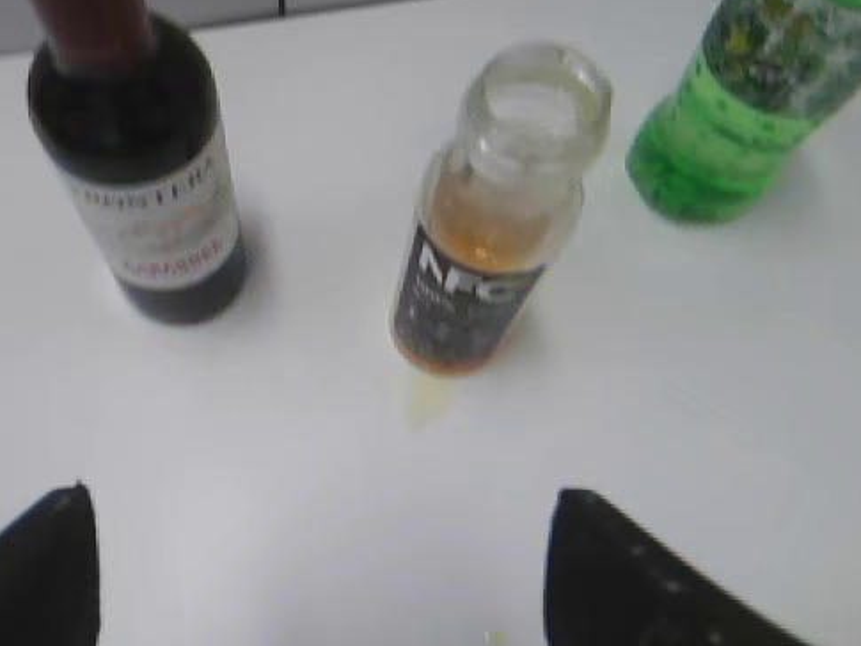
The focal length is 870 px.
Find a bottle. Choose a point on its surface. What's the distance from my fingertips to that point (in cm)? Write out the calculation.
Where the fingertips would meet: at (321, 556), depth ≈ 12.0 cm
Bottle: at (126, 121), depth ≈ 25.8 cm
Ahead = object depth - fingertip depth = 25.8 - 12.0 = 13.8 cm
Right of the fingertips ≈ -5.5 cm
Down from the fingertips ≈ -9.1 cm
Distance = √(ahead² + right² + down²) = √(13.8² + (-5.5)² + (-9.1)²) = 17.4 cm
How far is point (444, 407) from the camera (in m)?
0.39
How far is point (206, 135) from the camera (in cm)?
28.1
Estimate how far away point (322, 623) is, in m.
0.36
